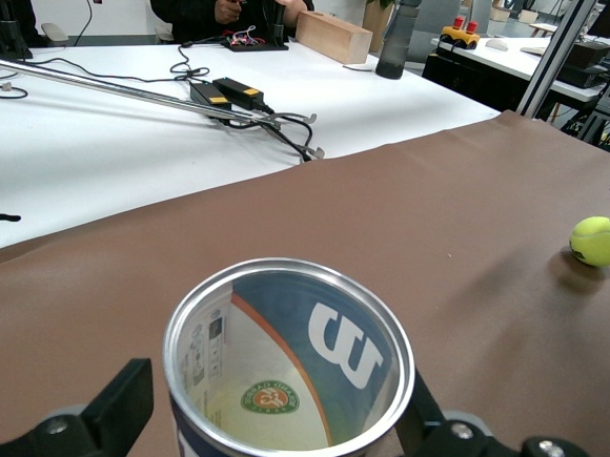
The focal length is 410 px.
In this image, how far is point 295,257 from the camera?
0.478m

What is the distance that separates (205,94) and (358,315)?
709 millimetres

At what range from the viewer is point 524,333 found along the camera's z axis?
0.439 m

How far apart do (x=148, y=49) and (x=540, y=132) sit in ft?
3.213

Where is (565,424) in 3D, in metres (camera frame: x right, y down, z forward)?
(0.229, 0.173, 0.357)

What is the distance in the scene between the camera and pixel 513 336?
1.422ft

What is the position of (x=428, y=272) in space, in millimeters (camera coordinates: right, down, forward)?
(149, 53, 493)

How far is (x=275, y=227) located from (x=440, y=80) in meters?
1.592

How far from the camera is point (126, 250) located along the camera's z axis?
0.430 m

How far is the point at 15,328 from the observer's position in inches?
13.10

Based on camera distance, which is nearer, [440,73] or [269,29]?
[269,29]

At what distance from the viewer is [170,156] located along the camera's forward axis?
0.617 m

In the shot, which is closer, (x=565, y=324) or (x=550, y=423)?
(x=550, y=423)

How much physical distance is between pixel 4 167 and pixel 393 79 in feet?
3.200

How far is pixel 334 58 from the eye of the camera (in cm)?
123.1

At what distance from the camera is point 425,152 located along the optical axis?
2.539 ft

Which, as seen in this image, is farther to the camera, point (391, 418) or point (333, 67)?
point (333, 67)

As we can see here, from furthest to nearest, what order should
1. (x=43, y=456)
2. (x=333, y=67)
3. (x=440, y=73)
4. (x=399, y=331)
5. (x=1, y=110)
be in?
1. (x=440, y=73)
2. (x=333, y=67)
3. (x=1, y=110)
4. (x=399, y=331)
5. (x=43, y=456)

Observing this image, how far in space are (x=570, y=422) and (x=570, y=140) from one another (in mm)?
844

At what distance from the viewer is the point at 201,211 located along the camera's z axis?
50.8 centimetres

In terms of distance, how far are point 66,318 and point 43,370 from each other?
0.050 m

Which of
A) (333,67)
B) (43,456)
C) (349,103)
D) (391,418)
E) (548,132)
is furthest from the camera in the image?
(333,67)

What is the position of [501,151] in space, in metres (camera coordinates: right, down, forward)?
(0.406, -0.159, 0.847)
